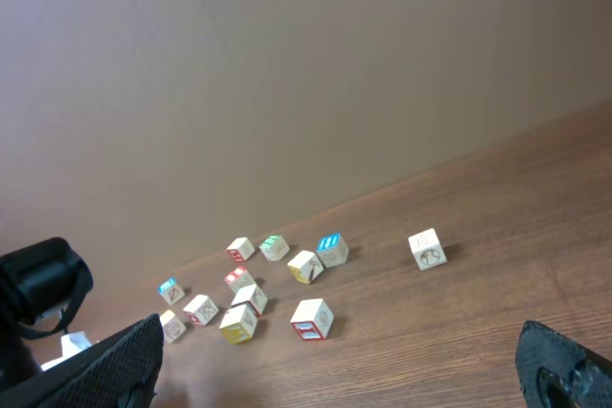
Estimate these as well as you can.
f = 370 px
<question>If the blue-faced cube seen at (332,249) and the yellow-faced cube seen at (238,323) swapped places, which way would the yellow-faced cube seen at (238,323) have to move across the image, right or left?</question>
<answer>right</answer>
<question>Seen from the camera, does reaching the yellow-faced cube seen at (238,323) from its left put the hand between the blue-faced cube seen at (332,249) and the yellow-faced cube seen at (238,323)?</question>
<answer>no</answer>
